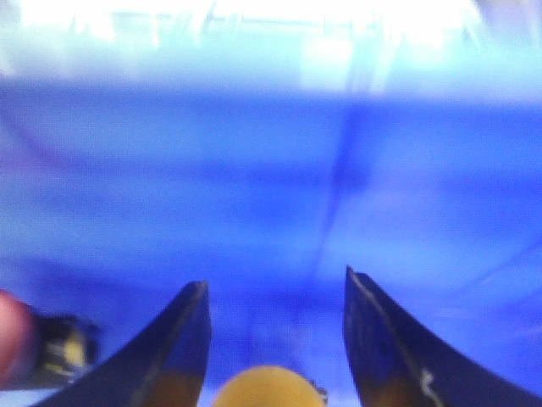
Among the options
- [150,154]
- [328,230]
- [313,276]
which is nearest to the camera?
[150,154]

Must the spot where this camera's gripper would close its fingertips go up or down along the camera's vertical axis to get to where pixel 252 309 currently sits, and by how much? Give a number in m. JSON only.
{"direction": "down", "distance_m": 0.029}

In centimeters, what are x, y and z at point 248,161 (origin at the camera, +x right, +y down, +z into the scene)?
(-0.5, -0.9, 11.1)

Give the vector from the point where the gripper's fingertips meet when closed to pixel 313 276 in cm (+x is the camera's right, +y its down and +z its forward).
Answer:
(1.8, 0.6, 7.5)

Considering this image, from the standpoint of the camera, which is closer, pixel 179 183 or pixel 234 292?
pixel 179 183

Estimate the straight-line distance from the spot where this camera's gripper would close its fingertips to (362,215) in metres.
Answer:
0.04

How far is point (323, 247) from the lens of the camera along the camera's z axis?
0.16 m

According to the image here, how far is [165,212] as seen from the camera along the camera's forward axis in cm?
14.2

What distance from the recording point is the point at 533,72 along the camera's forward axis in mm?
105

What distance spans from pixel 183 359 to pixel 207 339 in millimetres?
22

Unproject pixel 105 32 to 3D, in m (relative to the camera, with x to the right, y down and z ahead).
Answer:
(-0.044, -0.043, 0.113)

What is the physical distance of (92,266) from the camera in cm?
20.2

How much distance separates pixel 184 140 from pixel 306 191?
0.130 feet

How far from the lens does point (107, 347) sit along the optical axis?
0.21 metres

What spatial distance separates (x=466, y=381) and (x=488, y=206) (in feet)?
0.24

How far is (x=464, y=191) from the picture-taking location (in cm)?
12.0

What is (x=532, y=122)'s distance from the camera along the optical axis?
0.10 meters

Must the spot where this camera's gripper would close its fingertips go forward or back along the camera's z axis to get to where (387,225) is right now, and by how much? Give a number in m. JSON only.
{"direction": "forward", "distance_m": 0.025}

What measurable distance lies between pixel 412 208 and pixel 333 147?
0.130 ft

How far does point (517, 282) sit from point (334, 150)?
0.408ft

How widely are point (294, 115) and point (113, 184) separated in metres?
0.06

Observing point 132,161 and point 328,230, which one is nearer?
point 132,161

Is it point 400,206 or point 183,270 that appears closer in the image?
point 400,206

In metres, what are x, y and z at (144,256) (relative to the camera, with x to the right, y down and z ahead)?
(-0.054, 0.027, 0.183)

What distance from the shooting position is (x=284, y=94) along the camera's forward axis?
0.10 metres

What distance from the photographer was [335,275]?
0.617 feet

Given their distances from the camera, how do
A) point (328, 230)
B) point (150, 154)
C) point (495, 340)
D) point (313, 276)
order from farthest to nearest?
point (495, 340) > point (313, 276) > point (328, 230) > point (150, 154)
